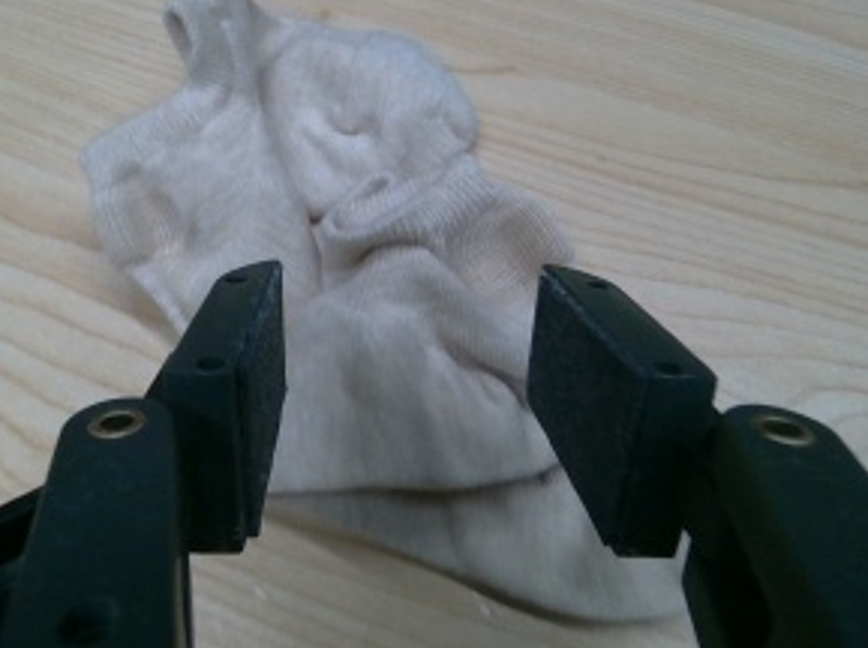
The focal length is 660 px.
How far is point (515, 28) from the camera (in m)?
0.212
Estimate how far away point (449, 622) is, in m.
0.130
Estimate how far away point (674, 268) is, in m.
0.168
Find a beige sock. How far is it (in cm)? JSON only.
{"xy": [298, 166], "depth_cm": 18.3}
